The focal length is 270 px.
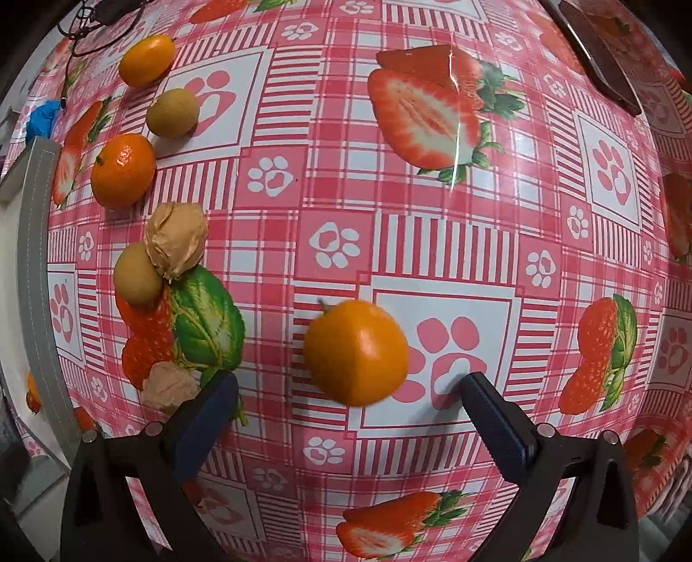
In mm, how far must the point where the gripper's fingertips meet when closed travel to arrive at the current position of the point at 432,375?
41

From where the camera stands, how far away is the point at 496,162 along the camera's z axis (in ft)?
0.321

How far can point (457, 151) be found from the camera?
9.8 centimetres

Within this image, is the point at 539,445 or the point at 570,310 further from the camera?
the point at 570,310

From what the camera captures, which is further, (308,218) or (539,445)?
(308,218)

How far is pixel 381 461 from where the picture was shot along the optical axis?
0.371 ft

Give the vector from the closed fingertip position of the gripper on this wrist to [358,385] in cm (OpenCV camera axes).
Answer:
(0.2, -0.5, -3.9)

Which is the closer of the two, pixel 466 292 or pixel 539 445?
pixel 539 445

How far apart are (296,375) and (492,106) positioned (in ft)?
0.526

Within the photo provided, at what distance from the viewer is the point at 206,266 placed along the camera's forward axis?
105 millimetres

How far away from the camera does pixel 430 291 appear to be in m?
0.104

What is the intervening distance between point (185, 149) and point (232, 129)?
1.07 inches

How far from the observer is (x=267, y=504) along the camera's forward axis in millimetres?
120

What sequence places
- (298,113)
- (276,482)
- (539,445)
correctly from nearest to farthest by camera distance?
(539,445), (298,113), (276,482)

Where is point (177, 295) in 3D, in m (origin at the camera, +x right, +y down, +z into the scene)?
(-0.080, 0.000, 0.107)

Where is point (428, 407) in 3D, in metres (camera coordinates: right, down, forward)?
(0.037, 0.051, 0.110)

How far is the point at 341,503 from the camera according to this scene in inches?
4.63

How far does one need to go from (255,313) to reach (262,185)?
0.054 m

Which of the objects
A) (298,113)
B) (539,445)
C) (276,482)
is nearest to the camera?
(539,445)

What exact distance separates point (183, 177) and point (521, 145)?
16.6cm

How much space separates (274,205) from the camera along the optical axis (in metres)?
0.102

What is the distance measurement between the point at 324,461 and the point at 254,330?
74 mm

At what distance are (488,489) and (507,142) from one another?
199 mm

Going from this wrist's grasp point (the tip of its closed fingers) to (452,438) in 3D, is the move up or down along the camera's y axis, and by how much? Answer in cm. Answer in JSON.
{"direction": "down", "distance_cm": 3.5}

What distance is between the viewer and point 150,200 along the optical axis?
0.102 m

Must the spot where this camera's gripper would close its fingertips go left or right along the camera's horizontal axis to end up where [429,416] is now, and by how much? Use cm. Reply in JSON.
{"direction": "right", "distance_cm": 3.6}

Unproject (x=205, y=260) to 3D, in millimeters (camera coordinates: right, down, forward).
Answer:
(-63, -15, 105)
